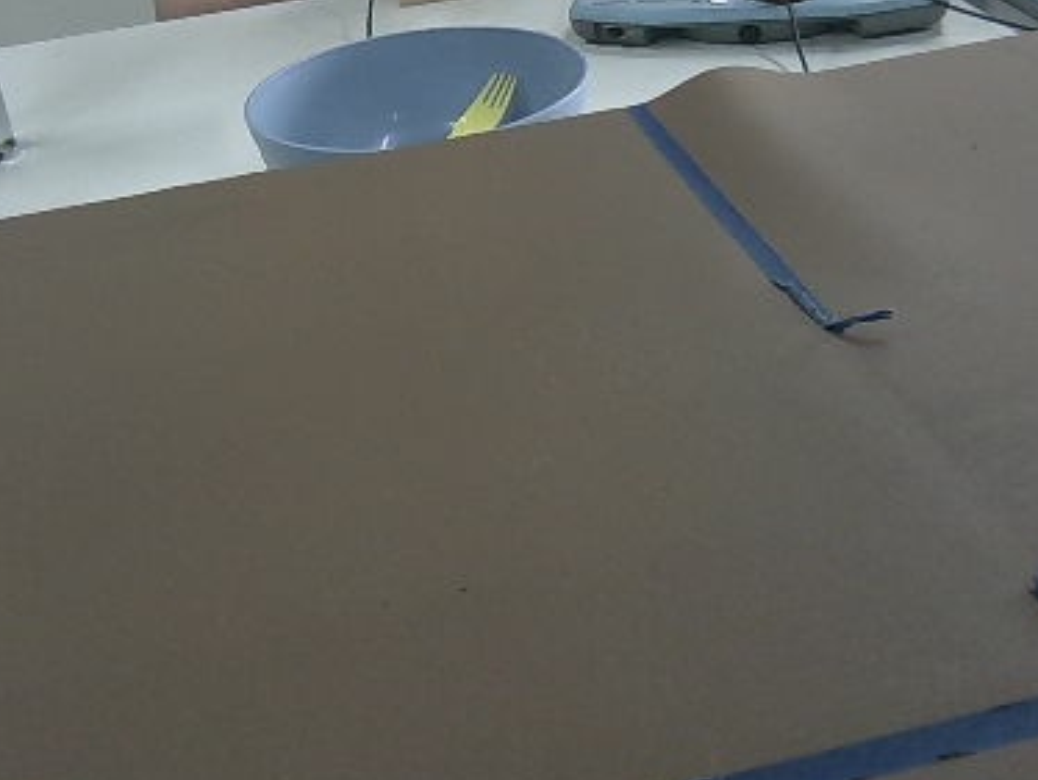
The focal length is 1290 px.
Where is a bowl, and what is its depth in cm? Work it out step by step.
Pixel: (381, 92)
Edge pixels: (248, 119), (581, 55)
Apparent span = sqrt((581 - 248)^2 + (119 - 55)^2) = 339 px
True span ≈ 19.4 cm
Distance from the camera = focal length * true span / apparent span = 1290 * 19.4 / 339 = 73.8 cm
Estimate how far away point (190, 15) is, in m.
1.286
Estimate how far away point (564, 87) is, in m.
0.749
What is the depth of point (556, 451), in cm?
40.3
